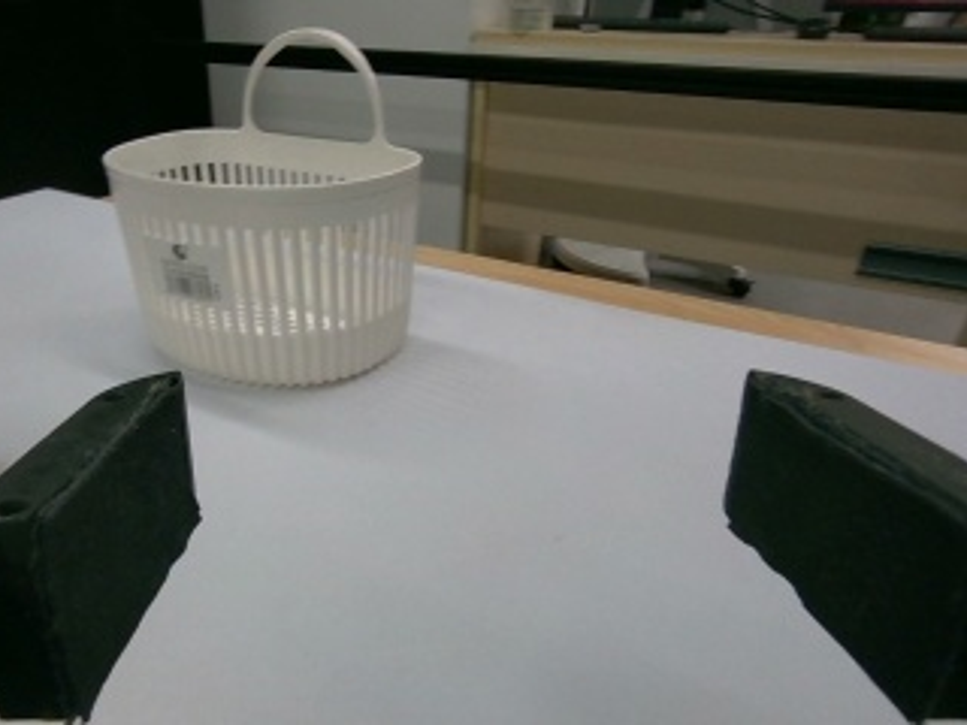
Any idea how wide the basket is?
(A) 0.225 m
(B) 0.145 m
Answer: (B)
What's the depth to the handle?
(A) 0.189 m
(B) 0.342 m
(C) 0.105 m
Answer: (B)
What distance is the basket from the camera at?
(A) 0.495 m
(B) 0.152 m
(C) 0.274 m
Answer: (C)
